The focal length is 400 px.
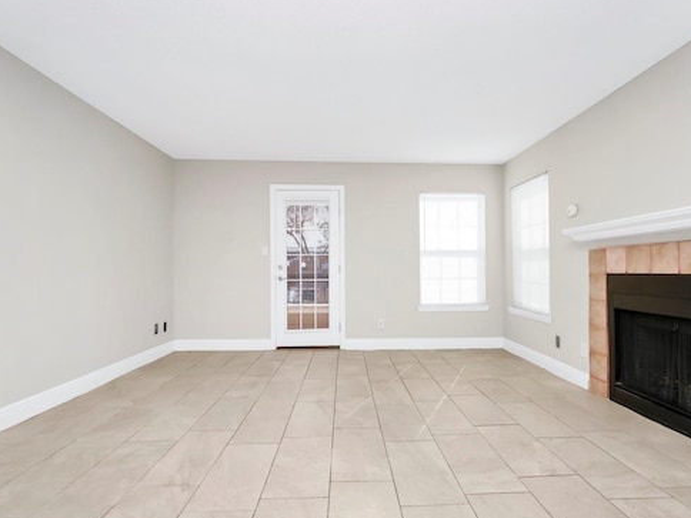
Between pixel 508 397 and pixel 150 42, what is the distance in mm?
3544

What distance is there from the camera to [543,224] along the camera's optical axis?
4252 mm

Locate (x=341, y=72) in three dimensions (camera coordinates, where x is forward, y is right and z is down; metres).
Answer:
(2.84, -0.02, -1.31)

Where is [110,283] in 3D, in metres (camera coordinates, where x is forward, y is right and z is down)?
(3.89, -2.19, 0.23)

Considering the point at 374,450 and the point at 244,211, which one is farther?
the point at 244,211

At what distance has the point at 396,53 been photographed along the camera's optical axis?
259cm

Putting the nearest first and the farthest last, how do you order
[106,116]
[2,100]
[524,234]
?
[2,100] → [106,116] → [524,234]

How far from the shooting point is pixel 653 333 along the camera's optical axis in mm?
2777

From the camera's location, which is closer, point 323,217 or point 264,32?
point 264,32

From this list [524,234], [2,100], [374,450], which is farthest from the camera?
[524,234]

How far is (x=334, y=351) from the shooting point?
16.6 feet

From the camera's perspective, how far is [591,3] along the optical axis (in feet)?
6.73

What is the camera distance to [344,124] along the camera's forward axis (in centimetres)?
388

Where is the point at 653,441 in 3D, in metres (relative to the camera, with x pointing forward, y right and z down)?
(2.33, 1.84, 1.09)

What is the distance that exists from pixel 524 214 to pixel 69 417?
15.4 feet

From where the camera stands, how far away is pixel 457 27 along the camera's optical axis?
2.31 metres

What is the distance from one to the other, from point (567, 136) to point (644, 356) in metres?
2.05

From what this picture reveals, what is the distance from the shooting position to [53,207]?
316 centimetres

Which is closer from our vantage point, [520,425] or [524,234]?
[520,425]

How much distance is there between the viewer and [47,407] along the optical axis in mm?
3061

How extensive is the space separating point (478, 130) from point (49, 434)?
4.19 m

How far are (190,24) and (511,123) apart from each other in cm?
284

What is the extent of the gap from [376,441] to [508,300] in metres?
3.31
